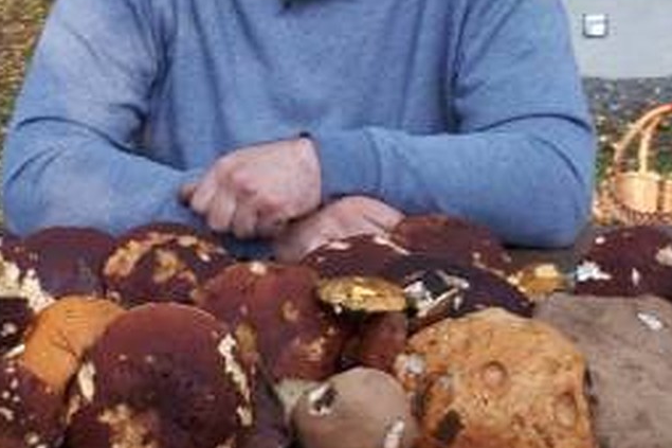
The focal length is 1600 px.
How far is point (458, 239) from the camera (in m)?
1.752
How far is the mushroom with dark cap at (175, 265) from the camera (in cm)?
158.5
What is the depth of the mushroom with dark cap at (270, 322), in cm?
146.9
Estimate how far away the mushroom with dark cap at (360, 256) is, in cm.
159.2
